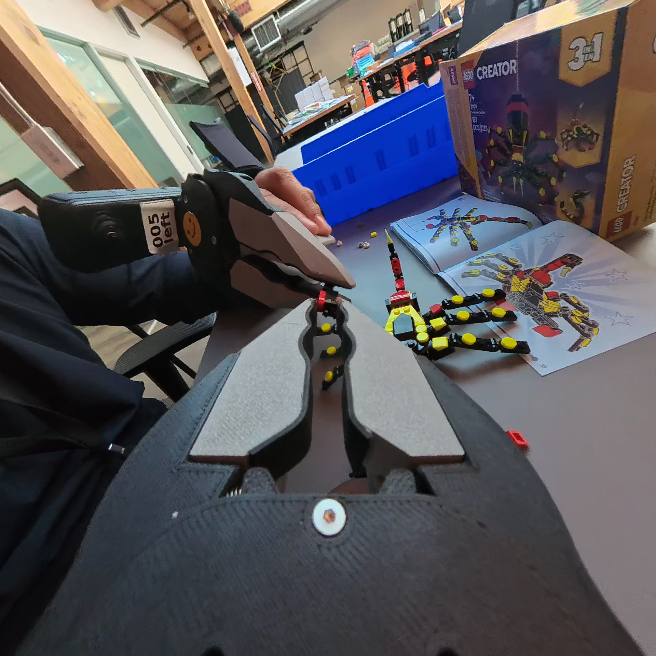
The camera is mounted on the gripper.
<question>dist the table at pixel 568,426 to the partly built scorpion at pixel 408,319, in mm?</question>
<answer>around 108 mm</answer>
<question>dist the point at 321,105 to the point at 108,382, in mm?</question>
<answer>around 3483 mm</answer>
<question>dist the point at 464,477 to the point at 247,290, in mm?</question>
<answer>around 178 mm</answer>
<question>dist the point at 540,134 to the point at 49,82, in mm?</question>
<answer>around 1185 mm</answer>
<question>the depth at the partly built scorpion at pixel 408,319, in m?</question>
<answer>around 0.209 m</answer>
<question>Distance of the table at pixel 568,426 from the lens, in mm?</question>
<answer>around 141 mm</answer>
